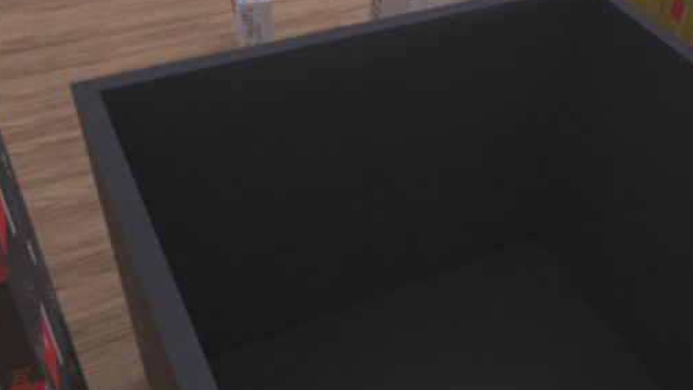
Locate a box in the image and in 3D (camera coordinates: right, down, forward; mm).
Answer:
[250, 4], at (-83, -168, 719)

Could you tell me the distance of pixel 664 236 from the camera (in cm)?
46.3

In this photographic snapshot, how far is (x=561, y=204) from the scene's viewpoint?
55.9cm

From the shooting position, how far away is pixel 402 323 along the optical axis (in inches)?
21.72

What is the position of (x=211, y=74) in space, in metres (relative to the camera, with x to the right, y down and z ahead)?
(-0.064, -0.058, 0.396)

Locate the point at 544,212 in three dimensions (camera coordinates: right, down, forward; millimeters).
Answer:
(146, 13, 583)

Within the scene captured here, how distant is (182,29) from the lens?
828mm

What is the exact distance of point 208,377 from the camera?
0.265 m

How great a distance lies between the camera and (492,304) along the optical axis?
56.3 centimetres

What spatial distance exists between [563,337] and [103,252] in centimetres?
33.2

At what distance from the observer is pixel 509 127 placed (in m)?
0.514

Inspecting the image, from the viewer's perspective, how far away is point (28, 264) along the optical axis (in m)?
0.237
